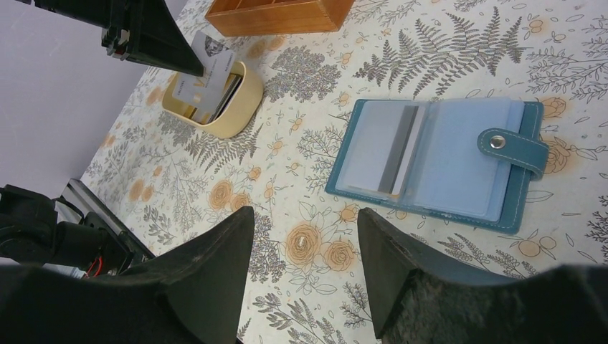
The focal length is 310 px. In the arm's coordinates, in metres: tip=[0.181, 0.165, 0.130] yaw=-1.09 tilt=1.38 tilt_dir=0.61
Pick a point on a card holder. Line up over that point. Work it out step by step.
Card holder: pixel (463, 175)
Where the gripper would land: (395, 260)
Offset right in the picture ≈ 0.063 m
Offset up in the picture ≈ 0.053 m
Picture right, in the arm's axes = (cos(yaw), sin(yaw)) = (cos(-1.09), sin(-1.09)) = (0.462, -0.887)
Picture up, in the arm's axes = (-sin(yaw), cos(yaw)) = (0.887, 0.462)
Move = offset right * picture right + offset up * picture up = 0.063 * (0.462, -0.887) + 0.053 * (0.887, 0.462) = (0.076, -0.031) m
Goal = tip + move = (0.181, 0.165) + (0.076, -0.031) = (0.257, 0.134) m
Distance to move = sqrt(0.076^2 + (-0.031)^2) = 0.082 m
Lined up to begin with (within 0.02 m)? 0.082 >= 0.02, so no
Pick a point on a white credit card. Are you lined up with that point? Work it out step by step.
White credit card: pixel (199, 89)
Where the gripper would land: (395, 260)
Offset right in the picture ≈ -0.187 m
Offset up in the picture ≈ 0.209 m
Picture right, in the arm's axes = (cos(yaw), sin(yaw)) = (cos(-1.09), sin(-1.09)) = (0.462, -0.887)
Picture up, in the arm's axes = (-sin(yaw), cos(yaw)) = (0.887, 0.462)
Move = offset right * picture right + offset up * picture up = -0.187 * (0.462, -0.887) + 0.209 * (0.887, 0.462) = (0.099, 0.262) m
Goal = tip + move = (0.181, 0.165) + (0.099, 0.262) = (0.280, 0.427) m
Distance to move = sqrt(0.099^2 + 0.262^2) = 0.280 m
Lined up (within 0.02 m)? 0.280 >= 0.02, so no
